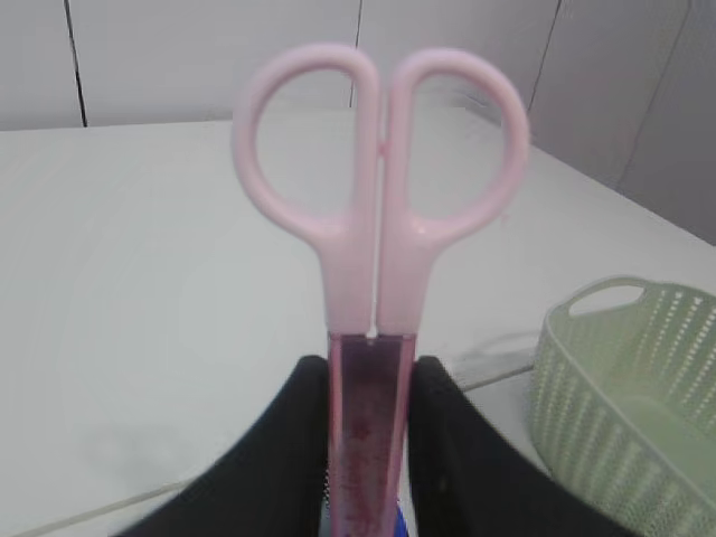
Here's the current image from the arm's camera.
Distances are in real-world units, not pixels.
line length the spot at pixel (682,206) to the spot at pixel (318,314): 42.1 in
the spot at pixel (131,340) camera range: 15.9 in
farther item, the spot at pixel (191,81) vs the spot at pixel (389,67): the spot at pixel (389,67)
the spot at pixel (618,342) camera distance: 15.5 in
distance camera to the spot at pixel (558,350): 12.2 in
distance between the spot at pixel (618,342) and the spot at pixel (191,81): 25.1 in
